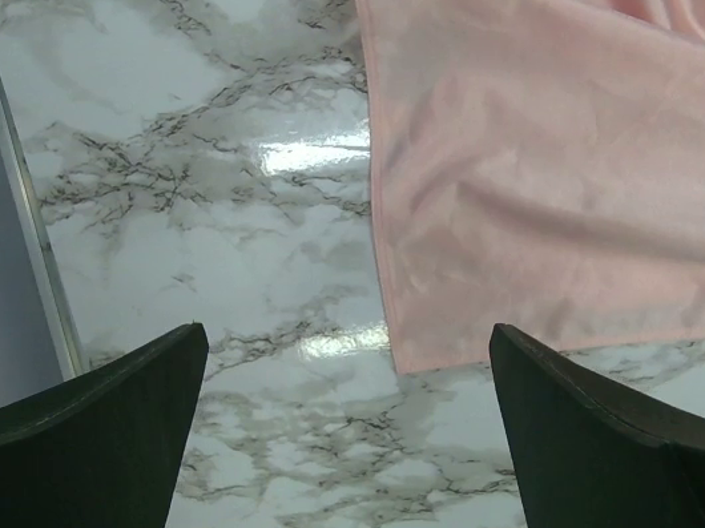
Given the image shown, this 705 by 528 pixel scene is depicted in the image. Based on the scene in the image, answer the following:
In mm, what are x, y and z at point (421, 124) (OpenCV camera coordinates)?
(42, -86, 322)

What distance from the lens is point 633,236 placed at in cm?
32.2

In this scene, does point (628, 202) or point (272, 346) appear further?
point (272, 346)

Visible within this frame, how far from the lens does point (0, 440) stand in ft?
0.230

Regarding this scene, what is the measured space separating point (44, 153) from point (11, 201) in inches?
2.18

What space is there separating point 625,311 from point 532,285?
0.207 feet

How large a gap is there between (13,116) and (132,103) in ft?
0.268

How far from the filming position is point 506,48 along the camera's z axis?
0.309 metres

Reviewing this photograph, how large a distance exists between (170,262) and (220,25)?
0.154m

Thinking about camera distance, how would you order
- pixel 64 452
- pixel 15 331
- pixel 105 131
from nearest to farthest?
pixel 64 452 < pixel 105 131 < pixel 15 331

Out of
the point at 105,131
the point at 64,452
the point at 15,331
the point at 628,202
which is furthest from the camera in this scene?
the point at 15,331

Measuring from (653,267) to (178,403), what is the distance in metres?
0.307

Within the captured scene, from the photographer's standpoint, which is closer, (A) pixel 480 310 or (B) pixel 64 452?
(B) pixel 64 452

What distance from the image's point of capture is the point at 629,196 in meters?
0.318

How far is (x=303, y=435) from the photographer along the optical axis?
36.8 cm

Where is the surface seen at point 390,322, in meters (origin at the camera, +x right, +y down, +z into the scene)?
(0.025, 0.039, 0.345)

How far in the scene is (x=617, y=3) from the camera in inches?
11.78

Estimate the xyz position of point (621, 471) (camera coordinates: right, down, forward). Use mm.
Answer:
(38, 29, 71)

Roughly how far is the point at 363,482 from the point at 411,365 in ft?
0.316

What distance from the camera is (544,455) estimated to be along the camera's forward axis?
103mm

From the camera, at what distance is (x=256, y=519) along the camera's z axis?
15.13 inches

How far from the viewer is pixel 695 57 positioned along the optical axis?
0.985 ft

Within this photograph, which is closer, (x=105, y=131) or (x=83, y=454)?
(x=83, y=454)
